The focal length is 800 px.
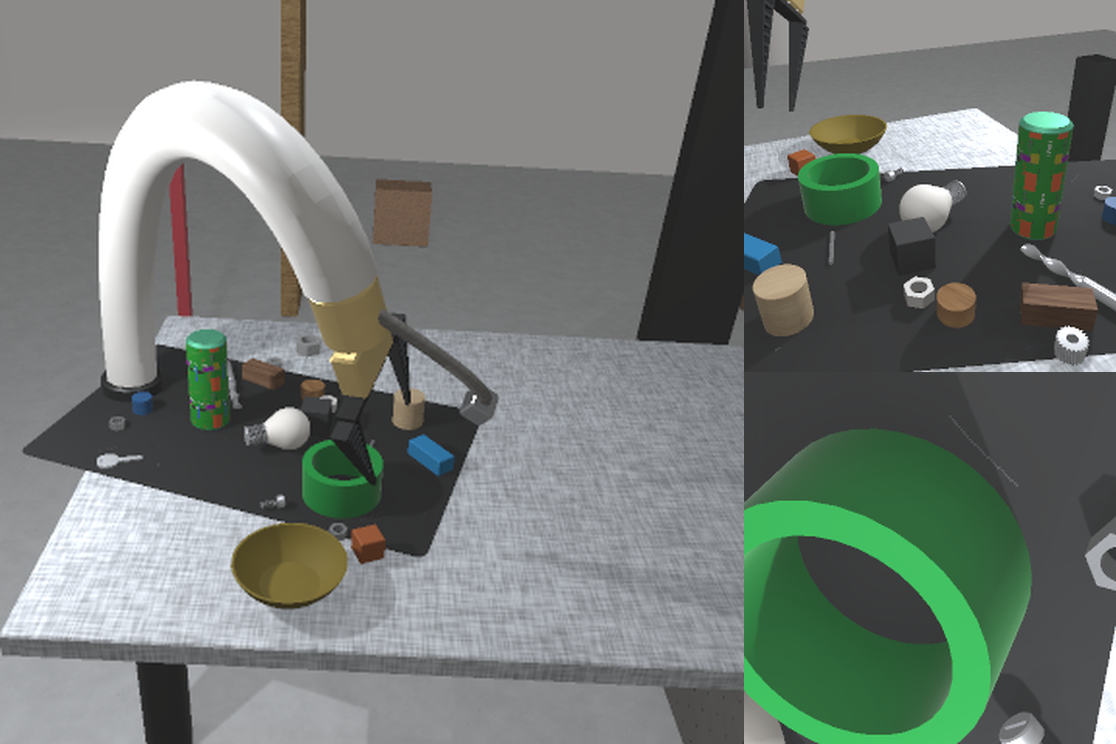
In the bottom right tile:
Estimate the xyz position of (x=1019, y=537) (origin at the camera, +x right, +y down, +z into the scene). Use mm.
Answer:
(28, -7, 253)

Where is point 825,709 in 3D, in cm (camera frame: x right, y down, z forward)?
(-3.6, 5.1, 27.1)

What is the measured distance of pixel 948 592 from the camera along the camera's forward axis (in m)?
0.217

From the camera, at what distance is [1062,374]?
0.223m

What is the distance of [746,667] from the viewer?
26.4 cm

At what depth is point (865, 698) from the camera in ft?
0.906

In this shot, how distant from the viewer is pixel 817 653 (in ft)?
0.938

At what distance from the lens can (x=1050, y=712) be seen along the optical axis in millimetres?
294

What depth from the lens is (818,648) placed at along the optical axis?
0.288m

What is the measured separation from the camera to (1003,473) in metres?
0.246

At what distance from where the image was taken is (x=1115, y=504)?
0.239 m
